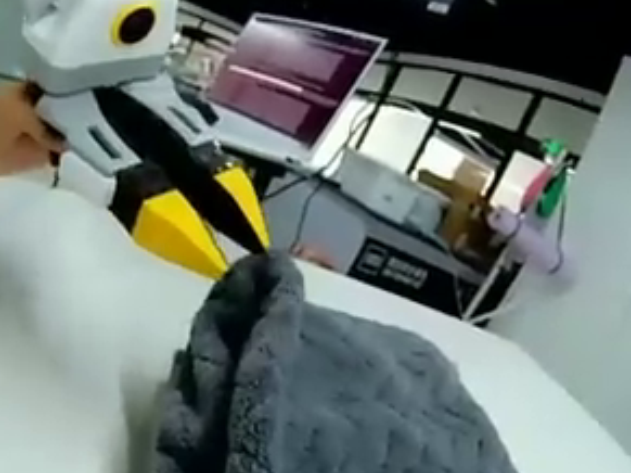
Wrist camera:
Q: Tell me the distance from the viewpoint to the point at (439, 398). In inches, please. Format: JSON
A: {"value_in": 8.8}
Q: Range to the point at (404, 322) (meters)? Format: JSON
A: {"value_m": 0.678}
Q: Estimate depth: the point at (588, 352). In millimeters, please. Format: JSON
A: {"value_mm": 2263}
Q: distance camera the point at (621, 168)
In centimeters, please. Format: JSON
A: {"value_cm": 233.1}
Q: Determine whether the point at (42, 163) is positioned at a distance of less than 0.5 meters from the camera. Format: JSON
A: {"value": true}
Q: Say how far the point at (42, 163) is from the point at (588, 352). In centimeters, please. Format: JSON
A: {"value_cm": 274.7}
